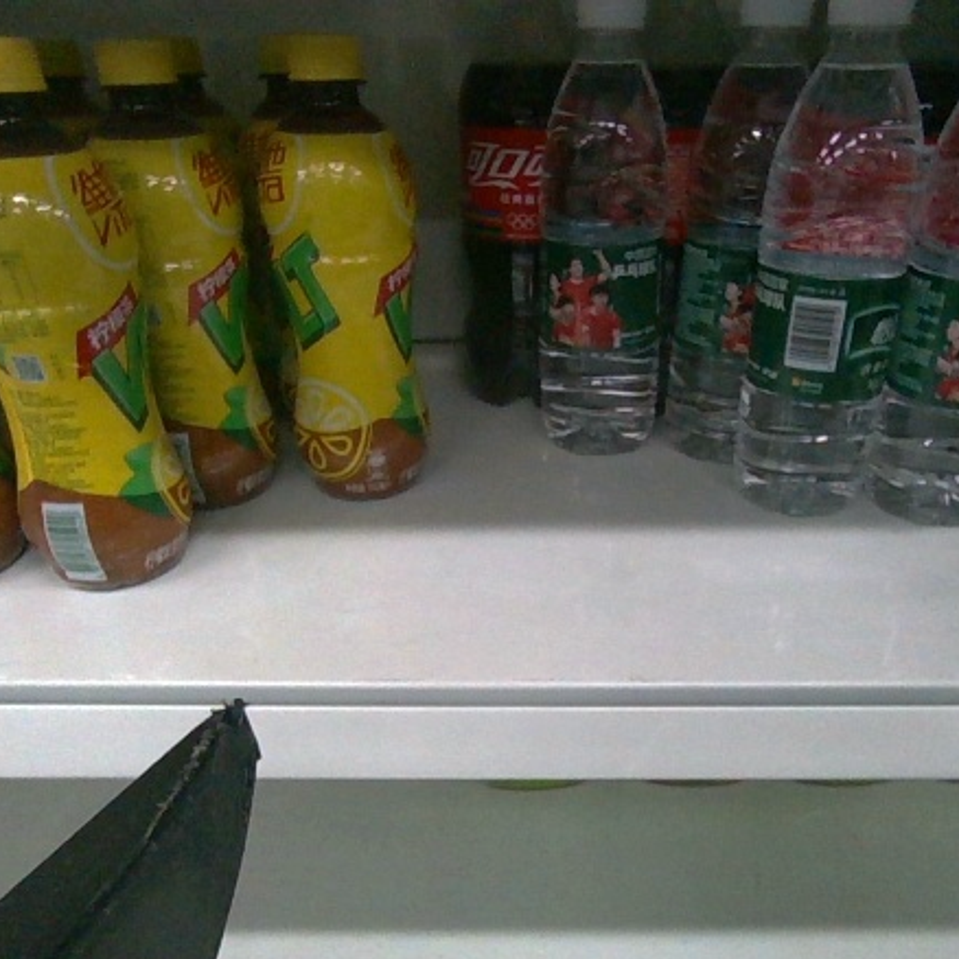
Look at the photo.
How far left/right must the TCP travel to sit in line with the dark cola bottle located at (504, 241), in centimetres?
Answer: 2.1 left
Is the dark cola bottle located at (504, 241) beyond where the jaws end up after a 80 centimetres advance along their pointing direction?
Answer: no
